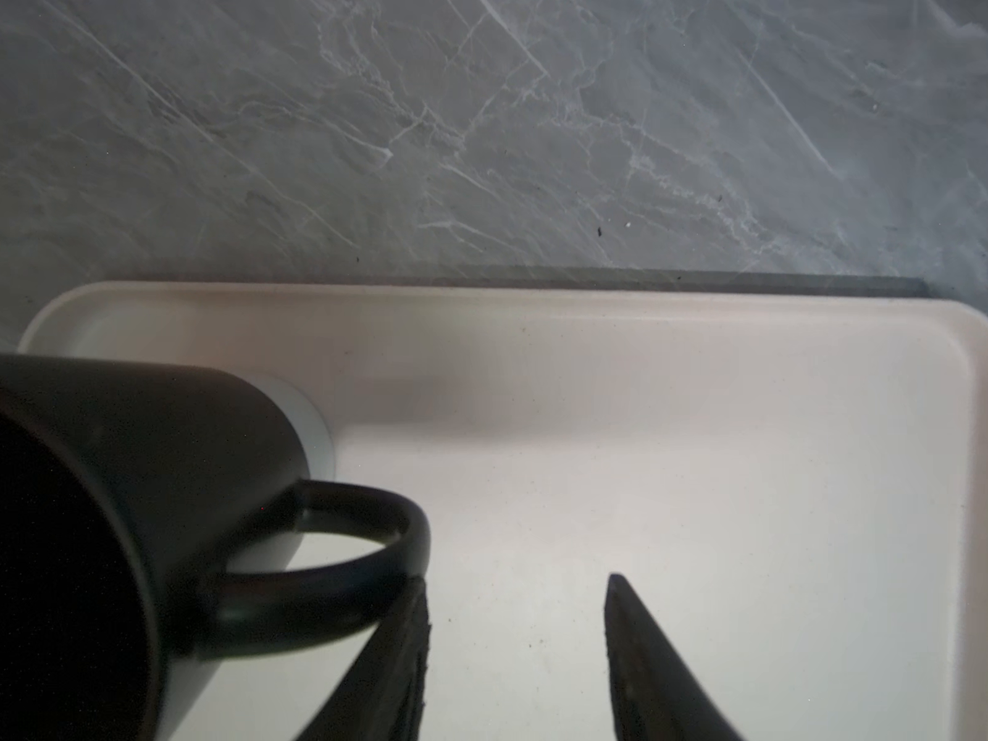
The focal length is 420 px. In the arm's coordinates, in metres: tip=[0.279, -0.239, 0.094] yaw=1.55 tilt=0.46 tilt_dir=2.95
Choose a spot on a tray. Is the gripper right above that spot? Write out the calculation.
Tray: at (756, 451)
Spot straight below the gripper: (497, 495)
Offset right in the image ~ 0.108 m
Offset up in the image ~ 0.014 m
Image right, in the arm's axes = (cos(yaw), sin(yaw)) = (cos(1.55), sin(1.55)) = (0.021, 1.000)
Image up, in the arm's axes = (-sin(yaw), cos(yaw)) = (-1.000, 0.021)
Move = offset right * image right + offset up * image up = 0.108 * (0.021, 1.000) + 0.014 * (-1.000, 0.021) = (-0.012, 0.108) m
New position = tip + move = (0.279, -0.239) + (-0.012, 0.108) = (0.267, -0.131) m
Length of the move = sqrt((-0.012)**2 + 0.108**2) = 0.109 m
Lined up (within 0.02 m)? 0.109 >= 0.02, so no
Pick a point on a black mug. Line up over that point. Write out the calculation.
Black mug: at (118, 474)
Spot straight below the gripper: (497, 495)
Offset right in the image ~ -0.065 m
Offset up in the image ~ 0.035 m
Image right, in the arm's axes = (cos(yaw), sin(yaw)) = (cos(1.55), sin(1.55)) = (0.021, 1.000)
Image up, in the arm's axes = (-sin(yaw), cos(yaw)) = (-1.000, 0.021)
Move = offset right * image right + offset up * image up = -0.065 * (0.021, 1.000) + 0.035 * (-1.000, 0.021) = (-0.036, -0.064) m
New position = tip + move = (0.279, -0.239) + (-0.036, -0.064) = (0.243, -0.303) m
Length of the move = sqrt((-0.036)**2 + (-0.064)**2) = 0.073 m
Lined up before moving (within 0.02 m)? 0.073 >= 0.02, so no
